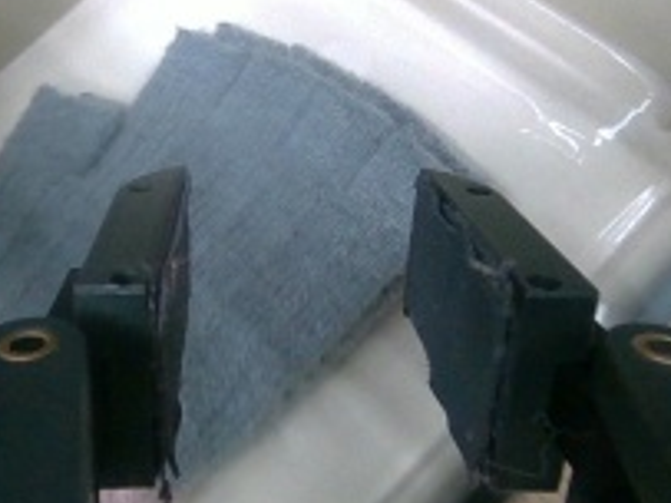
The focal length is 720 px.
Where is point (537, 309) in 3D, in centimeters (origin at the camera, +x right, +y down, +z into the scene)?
(2.0, 0.6, 7.7)

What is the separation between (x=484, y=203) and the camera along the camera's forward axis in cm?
9.6

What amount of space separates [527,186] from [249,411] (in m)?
0.093

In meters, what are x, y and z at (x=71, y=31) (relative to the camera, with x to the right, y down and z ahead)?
(-0.086, -0.072, 0.221)

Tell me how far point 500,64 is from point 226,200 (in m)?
0.088

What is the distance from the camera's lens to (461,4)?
21.3cm

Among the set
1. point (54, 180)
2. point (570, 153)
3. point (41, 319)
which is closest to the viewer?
point (41, 319)

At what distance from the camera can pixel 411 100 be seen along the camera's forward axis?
205mm

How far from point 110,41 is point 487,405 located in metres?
0.183

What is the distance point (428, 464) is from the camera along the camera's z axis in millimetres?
176

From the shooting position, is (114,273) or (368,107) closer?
(114,273)

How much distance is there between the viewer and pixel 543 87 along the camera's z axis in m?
0.203

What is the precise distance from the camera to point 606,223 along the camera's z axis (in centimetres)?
19.2

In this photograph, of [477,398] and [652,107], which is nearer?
[477,398]

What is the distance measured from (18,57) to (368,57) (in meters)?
0.113

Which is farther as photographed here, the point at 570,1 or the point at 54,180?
the point at 570,1

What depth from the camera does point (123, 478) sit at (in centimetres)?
7.8

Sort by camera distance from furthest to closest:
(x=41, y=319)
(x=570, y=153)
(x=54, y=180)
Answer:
1. (x=570, y=153)
2. (x=54, y=180)
3. (x=41, y=319)

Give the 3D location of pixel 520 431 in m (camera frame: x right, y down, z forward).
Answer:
(0.019, 0.019, 0.082)

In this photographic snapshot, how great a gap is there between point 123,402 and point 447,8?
172 millimetres

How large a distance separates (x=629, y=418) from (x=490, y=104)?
0.484 ft

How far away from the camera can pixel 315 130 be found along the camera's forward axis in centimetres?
17.8

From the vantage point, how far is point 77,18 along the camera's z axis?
0.222 meters
